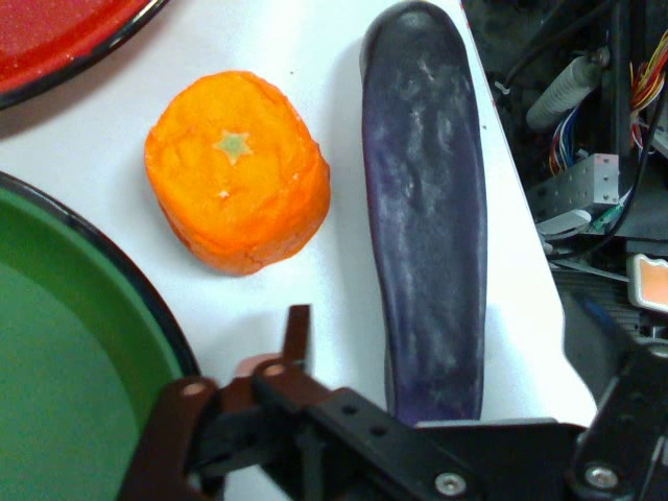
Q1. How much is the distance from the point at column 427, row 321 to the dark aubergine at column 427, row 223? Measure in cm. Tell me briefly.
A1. Looks like 3.2cm.

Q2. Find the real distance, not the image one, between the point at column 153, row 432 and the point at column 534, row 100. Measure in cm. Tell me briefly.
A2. Just about 64.2cm.

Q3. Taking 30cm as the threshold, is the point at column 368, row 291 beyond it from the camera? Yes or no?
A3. No.

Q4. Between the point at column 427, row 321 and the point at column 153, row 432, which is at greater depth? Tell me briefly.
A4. The point at column 427, row 321, by depth.

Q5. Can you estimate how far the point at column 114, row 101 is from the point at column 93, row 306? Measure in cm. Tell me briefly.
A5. Close to 7.8cm.

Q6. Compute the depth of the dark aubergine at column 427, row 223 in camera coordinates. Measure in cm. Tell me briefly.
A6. Estimated at 21.0cm.

